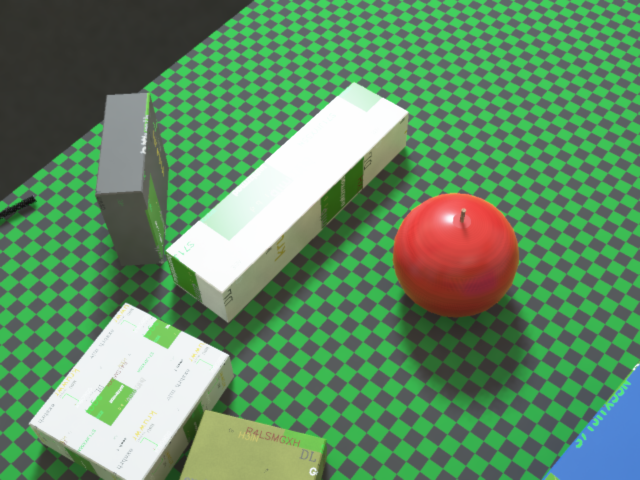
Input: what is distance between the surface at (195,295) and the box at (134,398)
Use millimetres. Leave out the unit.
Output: 88
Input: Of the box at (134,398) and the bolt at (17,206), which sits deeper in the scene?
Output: bolt
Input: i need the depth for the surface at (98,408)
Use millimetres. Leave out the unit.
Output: 471
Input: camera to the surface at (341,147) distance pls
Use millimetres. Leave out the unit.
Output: 568
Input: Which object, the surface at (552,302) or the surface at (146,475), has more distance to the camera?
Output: surface at (552,302)
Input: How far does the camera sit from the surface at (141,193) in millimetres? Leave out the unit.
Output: 500
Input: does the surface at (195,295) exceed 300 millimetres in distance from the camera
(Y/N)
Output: Y
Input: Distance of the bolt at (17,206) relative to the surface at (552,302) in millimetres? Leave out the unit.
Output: 362
